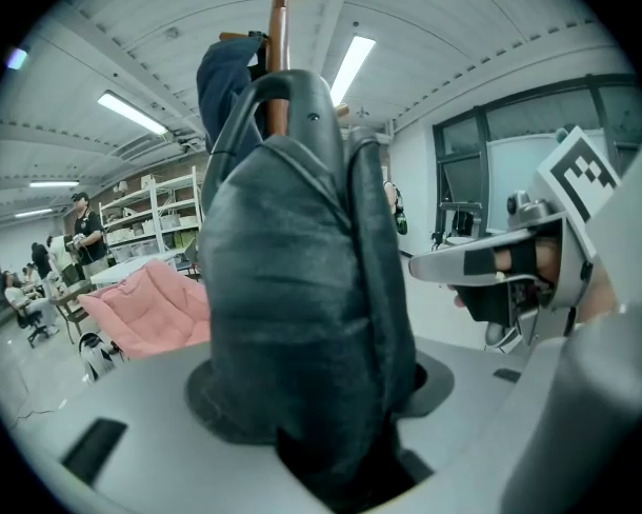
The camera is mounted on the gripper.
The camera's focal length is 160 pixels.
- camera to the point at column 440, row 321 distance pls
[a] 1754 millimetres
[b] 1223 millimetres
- b
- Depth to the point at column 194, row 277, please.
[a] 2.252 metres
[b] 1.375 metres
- a
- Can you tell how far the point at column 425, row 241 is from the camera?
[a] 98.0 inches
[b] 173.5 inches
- a
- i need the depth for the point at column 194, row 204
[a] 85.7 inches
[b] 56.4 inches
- a
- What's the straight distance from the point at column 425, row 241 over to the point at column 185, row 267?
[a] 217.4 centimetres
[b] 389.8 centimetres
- b
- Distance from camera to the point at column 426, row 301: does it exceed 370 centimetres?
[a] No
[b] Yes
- a
